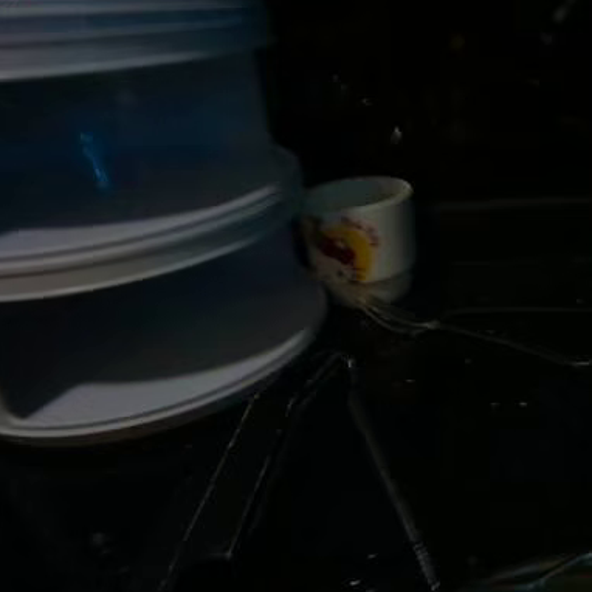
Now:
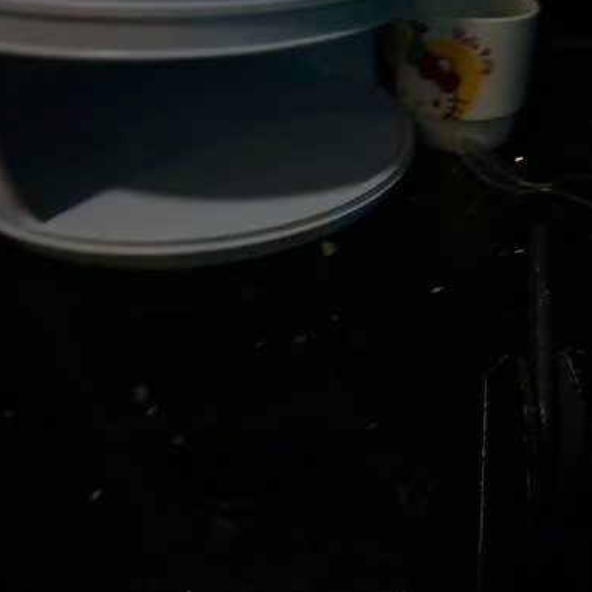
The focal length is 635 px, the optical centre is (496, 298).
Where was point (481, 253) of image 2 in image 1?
[378, 386]
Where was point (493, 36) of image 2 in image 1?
[374, 218]
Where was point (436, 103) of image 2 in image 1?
[340, 273]
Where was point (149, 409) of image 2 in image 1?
[104, 550]
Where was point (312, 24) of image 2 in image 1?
[214, 241]
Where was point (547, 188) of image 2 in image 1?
[433, 325]
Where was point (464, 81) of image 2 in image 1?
[358, 254]
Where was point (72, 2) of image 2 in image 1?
[39, 259]
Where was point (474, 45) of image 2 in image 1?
[360, 227]
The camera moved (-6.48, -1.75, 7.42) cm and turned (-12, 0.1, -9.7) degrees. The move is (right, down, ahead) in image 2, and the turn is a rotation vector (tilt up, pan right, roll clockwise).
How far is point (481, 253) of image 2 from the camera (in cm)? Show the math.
In image 1: (378, 386)
Lens distortion: small
Corrected for the turn = (378, 386) rotated by (12, -0.1, 9.7) degrees = (375, 232)
Parallax in x = 375 - 481 = -106 px
Pixels from centre = 375 - 496 = -121 px
Depth = (focal length × move right - pixels from centre × move ahead) / parallax = (635 × (-6.48) - (-121) × 7.42) / (-106) = (-4114.8 - (-897.82)) / (-106) = -3216.98 / (-106) = 30.3 cm
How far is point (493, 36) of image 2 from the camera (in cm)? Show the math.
In image 1: (374, 218)
Lens distortion: small
Corrected for the turn = (374, 218) rotated by (12, -0.1, 9.7) degrees = (394, 57)
Parallax in x = 394 - 493 = -99 px
Pixels from centre = 394 - 496 = -102 px
Depth = (focal length × move right - pixels from centre × move ahead) / parallax = (635 × (-6.48) - (-102) × 7.42) / (-99) = (-4114.8 - (-756.84)) / (-99) = -3357.96 / (-99) = 33.9 cm
